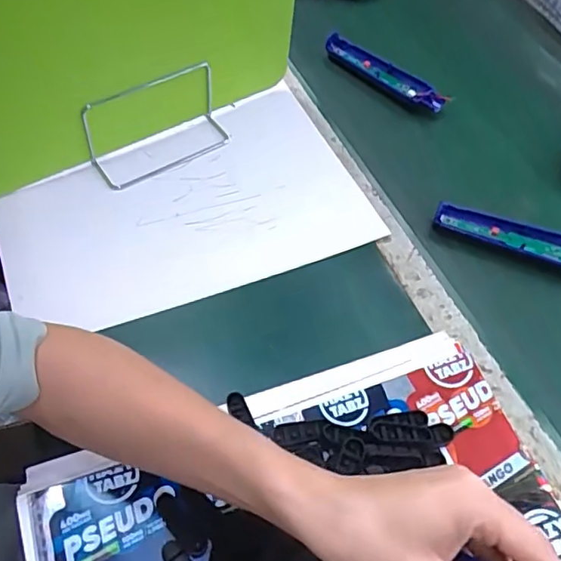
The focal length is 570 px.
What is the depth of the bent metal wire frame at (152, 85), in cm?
60.2
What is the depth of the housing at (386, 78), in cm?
71.7
